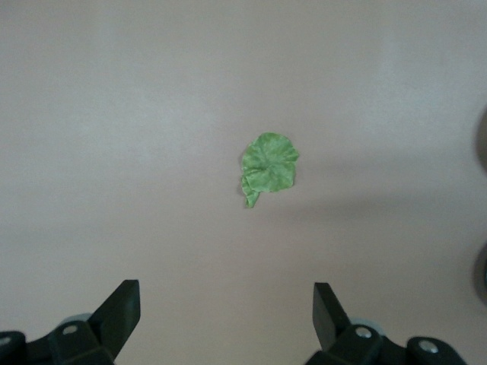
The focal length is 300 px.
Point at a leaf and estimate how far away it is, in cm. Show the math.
Position in the image: (269, 159)
Edges: (270, 132), (270, 192)
Size in pixels = 192 - 132 = 60 px
Actual size ≈ 11.3 cm
Depth = focal length · actual size / size in pixels = 300 · 11.3 / 60 = 56.5 cm
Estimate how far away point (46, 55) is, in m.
0.544
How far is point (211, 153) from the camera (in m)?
0.567
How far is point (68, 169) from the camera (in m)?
0.575
